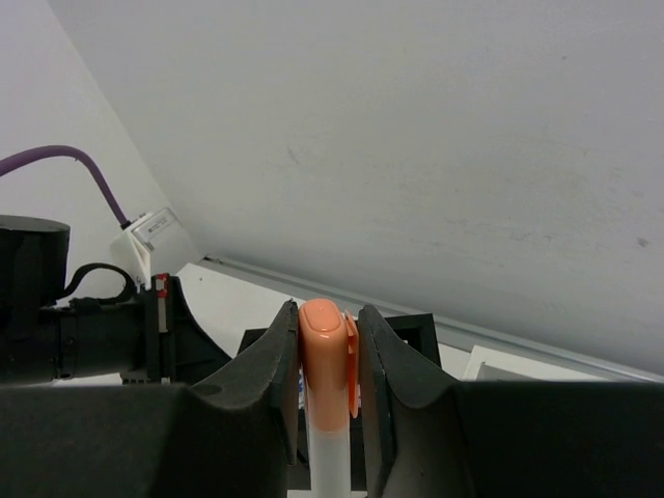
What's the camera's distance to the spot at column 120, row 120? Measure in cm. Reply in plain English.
About 72.4 cm from the camera.

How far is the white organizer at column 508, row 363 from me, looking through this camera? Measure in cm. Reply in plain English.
Approximately 31.3 cm.

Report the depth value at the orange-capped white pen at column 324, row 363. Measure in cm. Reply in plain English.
Estimated at 12.2 cm.

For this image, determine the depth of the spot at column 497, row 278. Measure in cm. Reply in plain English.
It's 48.3 cm away.

